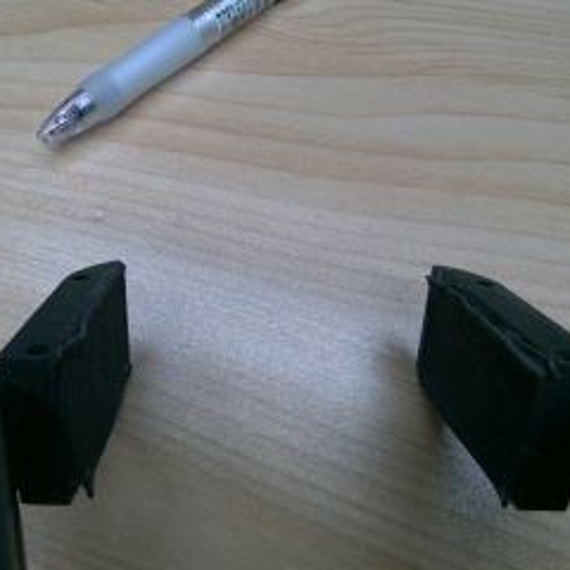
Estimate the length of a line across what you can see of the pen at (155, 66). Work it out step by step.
True span: about 1.1 cm
Opposite edges: (141, 45), (164, 78)
Apparent span = sqrt((164 - 141)^2 + (78 - 45)^2) = 40 px
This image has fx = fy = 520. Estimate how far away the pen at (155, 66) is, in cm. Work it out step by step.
Depth = focal length * true span / apparent span = 520 * 1.1 / 40 = 14.3 cm
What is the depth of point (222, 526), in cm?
9.3
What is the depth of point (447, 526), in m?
0.093
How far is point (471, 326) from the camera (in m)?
0.080
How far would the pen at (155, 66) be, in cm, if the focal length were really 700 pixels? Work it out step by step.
Depth = focal length * true span / apparent span = 700 * 1.1 / 40 = 19.3 cm
